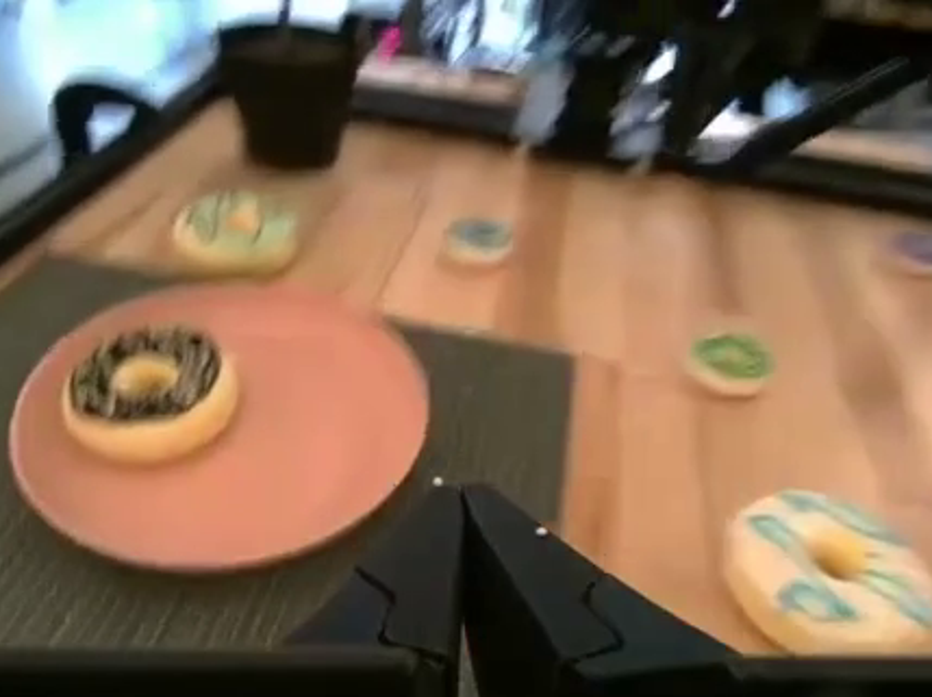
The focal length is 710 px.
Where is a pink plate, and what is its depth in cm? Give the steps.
Pixel: (233, 509)
Opposite edges: (11, 427), (424, 427)
Size in the image = 424 - 11 = 413 px
Physical size ~ 18.8 cm
Distance from the camera = focal length * physical size / size in the image = 710 * 18.8 / 413 = 32.3 cm
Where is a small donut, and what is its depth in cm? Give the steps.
Pixel: (833, 585)
Opposite edges: (726, 573), (928, 573)
Size in the image = 928 - 726 = 202 px
Physical size ~ 8.0 cm
Distance from the camera = focal length * physical size / size in the image = 710 * 8.0 / 202 = 28.1 cm
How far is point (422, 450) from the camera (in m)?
0.36
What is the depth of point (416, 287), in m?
0.47
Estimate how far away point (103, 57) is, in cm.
300.1
